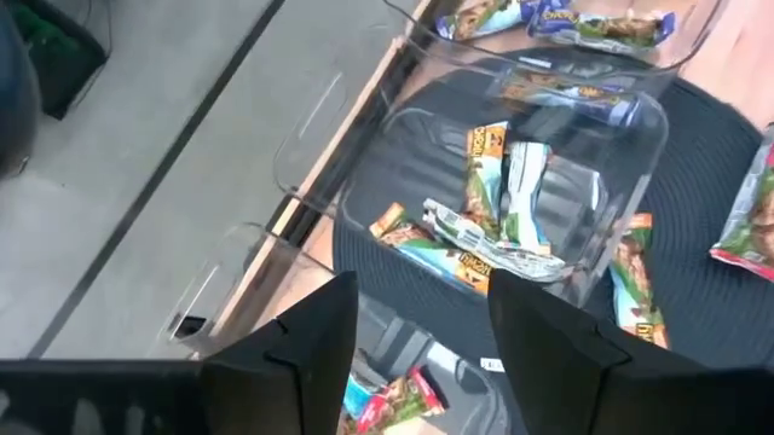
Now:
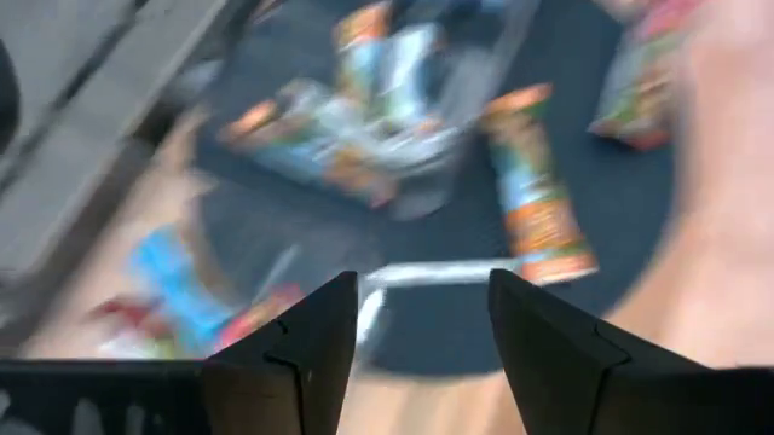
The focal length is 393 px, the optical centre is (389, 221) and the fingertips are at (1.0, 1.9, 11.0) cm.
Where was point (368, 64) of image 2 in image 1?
[489, 182]
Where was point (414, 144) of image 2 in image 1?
[532, 265]
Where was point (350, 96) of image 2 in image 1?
[473, 210]
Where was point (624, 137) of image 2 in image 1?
[747, 265]
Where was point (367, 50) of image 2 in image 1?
[488, 169]
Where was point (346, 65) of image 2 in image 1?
[470, 182]
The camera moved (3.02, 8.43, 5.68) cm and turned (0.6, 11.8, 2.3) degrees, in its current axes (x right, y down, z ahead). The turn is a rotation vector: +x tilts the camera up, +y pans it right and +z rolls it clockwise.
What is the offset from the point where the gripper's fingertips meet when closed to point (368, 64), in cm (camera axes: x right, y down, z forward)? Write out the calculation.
Match in image 1: (489, 182)
Lens distortion: small
Corrected for the turn = (489, 182) rotated by (-0.6, -11.8, -2.3) degrees = (404, 185)
Shift in y = 185 - 64 = 121 px
Pixels from centre = 185 - 221 = -36 px
Depth = (focal length · move down - pixels from centre · move ahead) / shift = (393 · 8.43 - (-36) · 5.68) / 121 = (3312.99 - (-204.48)) / 121 = 3517.47 / 121 = 29.1 cm
Right of the camera = (x - centre x) · depth / focal length = (368 - 389) · 29.1 / 393 = -1.6 cm
Down from the camera = (y - centre y) · depth / focal length = (64 - 221) · 29.1 / 393 = -11.6 cm
Offset = (right, down, depth) - fingertips = (-1.6, -11.6, 29.1) - (1.0, 1.9, 11.0) = (-2.6, -13.5, 18.1) cm
Between the fingers? no
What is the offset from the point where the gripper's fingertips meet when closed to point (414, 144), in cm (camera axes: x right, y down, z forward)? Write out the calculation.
Match in image 1: (532, 265)
Lens distortion: small
Corrected for the turn = (532, 265) rotated by (-0.6, -11.8, -2.3) degrees = (447, 263)
Shift in y = 263 - 144 = 119 px
Pixels from centre = 263 - 221 = 42 px
Depth = (focal length · move down - pixels from centre · move ahead) / shift = (393 · 8.43 - 42 · 5.68) / 119 = (3312.99 - 238.56) / 119 = 3074.43 / 119 = 25.8 cm
Right of the camera = (x - centre x) · depth / focal length = (414 - 389) · 25.8 / 393 = 1.6 cm
Down from the camera = (y - centre y) · depth / focal length = (144 - 221) · 25.8 / 393 = -5.1 cm
Offset = (right, down, depth) - fingertips = (1.6, -5.1, 25.8) - (1.0, 1.9, 11.0) = (0.6, -7.0, 14.8) cm
Between the fingers? no
